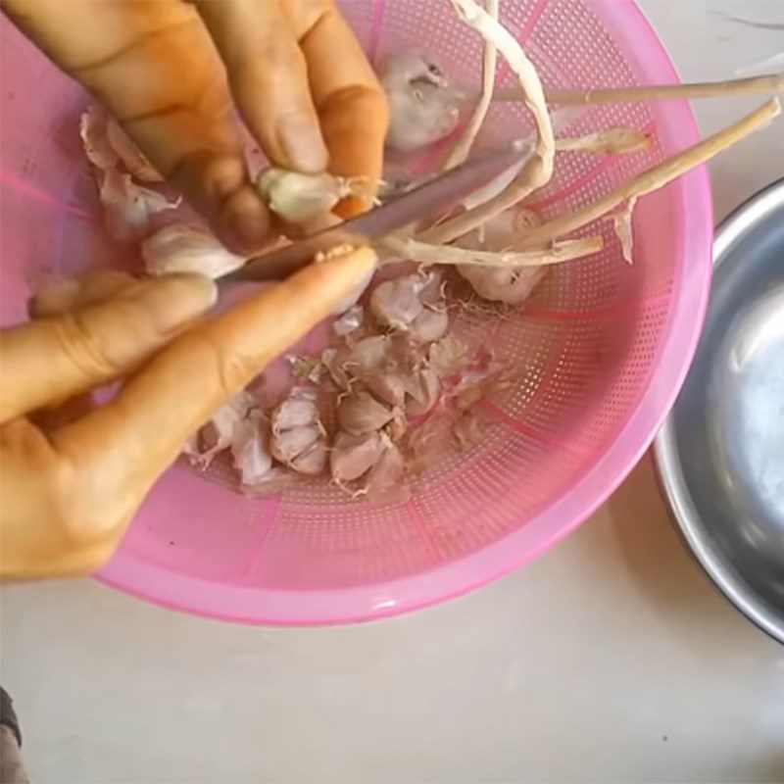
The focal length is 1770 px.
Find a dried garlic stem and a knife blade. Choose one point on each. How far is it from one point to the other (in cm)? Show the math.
Dried garlic stem: at (653, 176), depth ~ 42.8 cm
Knife blade: at (385, 216), depth ~ 41.1 cm
Offset across the image ~ 6.6 cm
Depth offset = 42.8 - 41.1 = 1.7 cm
Straight-line distance = sqrt(offset across the image**2 + depth offset**2) = sqrt(6.6**2 + 1.7**2) = 6.8 cm
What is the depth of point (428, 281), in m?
0.513
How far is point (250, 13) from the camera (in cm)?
38.6
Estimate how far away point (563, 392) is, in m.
0.503
